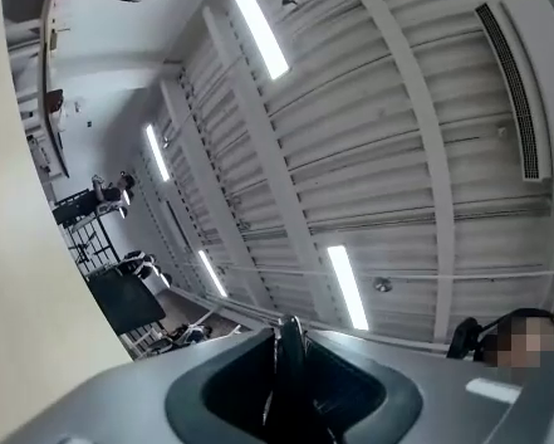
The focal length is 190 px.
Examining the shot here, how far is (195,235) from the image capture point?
188.05 inches

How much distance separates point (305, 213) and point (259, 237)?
46.22 inches

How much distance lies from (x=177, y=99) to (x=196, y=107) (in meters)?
0.467

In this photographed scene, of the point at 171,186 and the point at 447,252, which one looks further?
the point at 171,186

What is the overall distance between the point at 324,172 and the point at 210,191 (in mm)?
2158

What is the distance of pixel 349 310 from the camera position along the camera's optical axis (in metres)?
2.000

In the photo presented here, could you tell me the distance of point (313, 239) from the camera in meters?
2.733

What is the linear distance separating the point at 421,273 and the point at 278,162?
2.292 meters

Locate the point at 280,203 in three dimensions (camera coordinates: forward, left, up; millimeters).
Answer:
(2471, -48, 249)

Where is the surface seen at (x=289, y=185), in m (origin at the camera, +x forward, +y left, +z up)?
(2.538, -0.167, 0.495)

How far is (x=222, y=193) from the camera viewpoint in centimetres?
357.3

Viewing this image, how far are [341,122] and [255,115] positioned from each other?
1.080 meters

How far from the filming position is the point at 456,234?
151.3 cm

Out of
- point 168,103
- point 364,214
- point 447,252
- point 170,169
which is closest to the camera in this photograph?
point 447,252

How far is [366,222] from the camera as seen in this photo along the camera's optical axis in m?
2.139

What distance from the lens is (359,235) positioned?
2256mm

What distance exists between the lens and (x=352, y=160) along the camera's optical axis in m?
1.978

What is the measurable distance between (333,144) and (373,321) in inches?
105.95

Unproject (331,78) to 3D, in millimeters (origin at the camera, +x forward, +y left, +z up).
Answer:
(1753, -559, 1554)

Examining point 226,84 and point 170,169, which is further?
point 170,169

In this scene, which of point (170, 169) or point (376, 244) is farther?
point (170, 169)

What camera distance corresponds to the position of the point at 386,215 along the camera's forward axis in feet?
6.431

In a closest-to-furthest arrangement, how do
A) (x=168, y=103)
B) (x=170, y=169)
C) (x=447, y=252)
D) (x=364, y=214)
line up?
(x=447, y=252)
(x=364, y=214)
(x=168, y=103)
(x=170, y=169)
